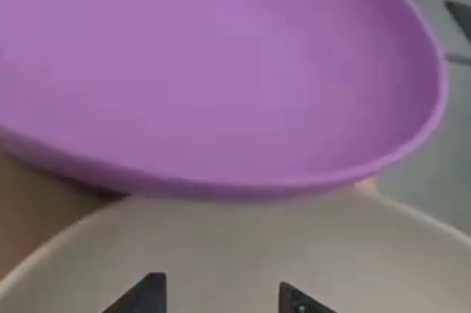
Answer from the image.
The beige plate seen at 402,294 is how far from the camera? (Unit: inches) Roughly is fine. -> 7 inches
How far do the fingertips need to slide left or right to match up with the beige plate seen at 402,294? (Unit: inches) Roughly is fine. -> right 3 inches
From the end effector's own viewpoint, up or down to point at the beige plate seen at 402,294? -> down
